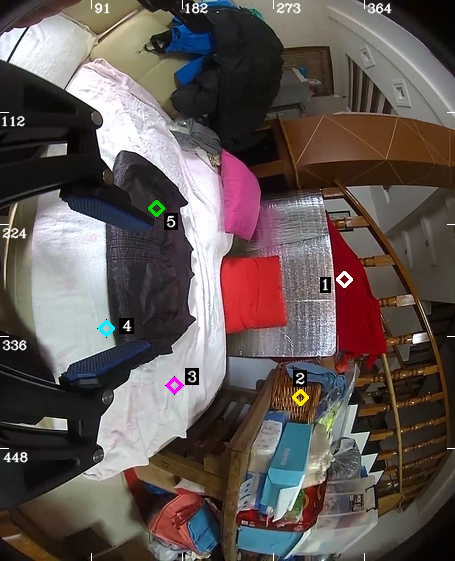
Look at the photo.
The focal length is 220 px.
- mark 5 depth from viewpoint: 552 millimeters
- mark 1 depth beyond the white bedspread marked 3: 433 millimeters
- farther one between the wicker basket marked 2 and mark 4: the wicker basket marked 2
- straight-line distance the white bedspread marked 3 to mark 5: 544 millimeters
